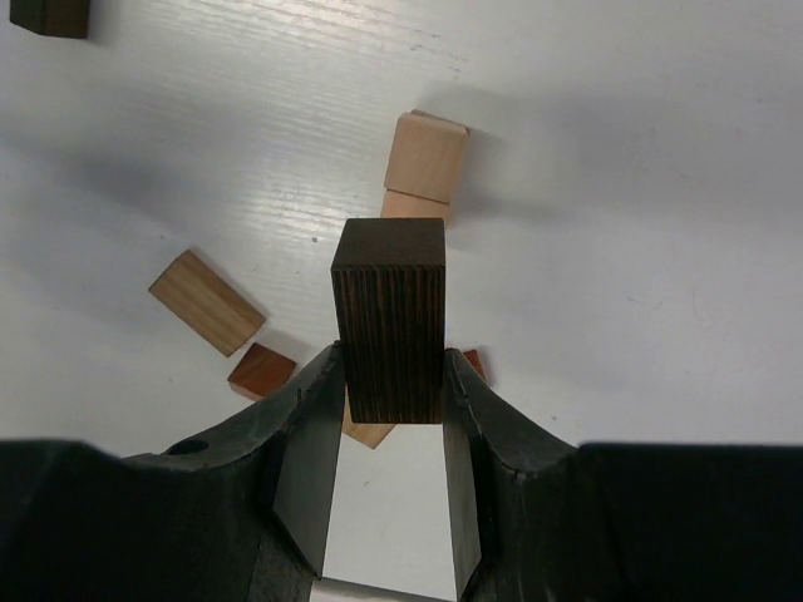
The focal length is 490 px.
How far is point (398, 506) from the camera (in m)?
0.353
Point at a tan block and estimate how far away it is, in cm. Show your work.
Pixel: (397, 206)
Edge pixels: (383, 203), (450, 213)
Size in the image = √((450 - 383)² + (213 - 203)²) = 68 px
Physical size ≈ 3.0 cm
Distance = focal length × physical size / size in the image = 490 × 3.0 / 68 = 21.6 cm
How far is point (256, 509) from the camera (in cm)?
6.8
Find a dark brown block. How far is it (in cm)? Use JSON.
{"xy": [264, 369], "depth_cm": 28.7}
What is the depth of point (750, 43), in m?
0.221
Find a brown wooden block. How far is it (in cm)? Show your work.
Pixel: (188, 287)
Edge pixels: (166, 268), (246, 339)
Size in the image = √((246 - 166)² + (339 - 268)²) = 107 px
Physical size ≈ 5.8 cm
Distance = focal length × physical size / size in the image = 490 × 5.8 / 107 = 26.6 cm
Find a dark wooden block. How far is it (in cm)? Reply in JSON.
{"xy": [389, 266], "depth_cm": 12.7}
